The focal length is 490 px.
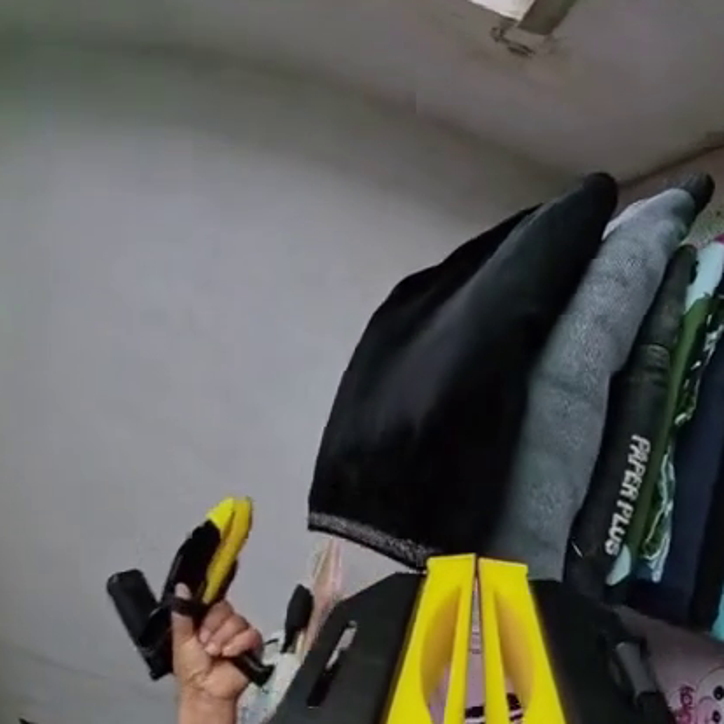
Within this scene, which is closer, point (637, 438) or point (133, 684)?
point (637, 438)

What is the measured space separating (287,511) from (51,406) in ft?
2.68

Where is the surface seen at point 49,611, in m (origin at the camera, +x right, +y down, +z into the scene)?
(-1.196, 0.765, 1.481)

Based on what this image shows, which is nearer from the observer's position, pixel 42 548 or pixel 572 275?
pixel 572 275

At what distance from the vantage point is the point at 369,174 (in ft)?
4.44

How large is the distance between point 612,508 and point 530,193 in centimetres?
120.0

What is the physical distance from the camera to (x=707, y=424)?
1.003 feet

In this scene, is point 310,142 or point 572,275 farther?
point 310,142

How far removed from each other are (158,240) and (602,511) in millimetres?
1394

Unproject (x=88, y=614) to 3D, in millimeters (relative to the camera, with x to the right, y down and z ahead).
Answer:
(-1026, 782, 1481)

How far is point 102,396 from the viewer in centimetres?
141.3

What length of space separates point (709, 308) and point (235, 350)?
48.67 inches

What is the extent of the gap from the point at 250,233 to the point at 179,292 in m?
0.25

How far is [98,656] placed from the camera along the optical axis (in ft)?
4.94

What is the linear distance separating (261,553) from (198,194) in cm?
105.4

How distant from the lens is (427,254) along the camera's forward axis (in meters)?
1.38

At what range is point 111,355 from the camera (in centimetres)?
140.3

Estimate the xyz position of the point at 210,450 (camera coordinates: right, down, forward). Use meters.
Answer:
(-0.447, 0.233, 1.423)

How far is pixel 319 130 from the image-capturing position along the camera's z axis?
52.84 inches

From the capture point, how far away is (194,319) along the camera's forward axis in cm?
139.5

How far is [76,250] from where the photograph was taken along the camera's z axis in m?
1.38
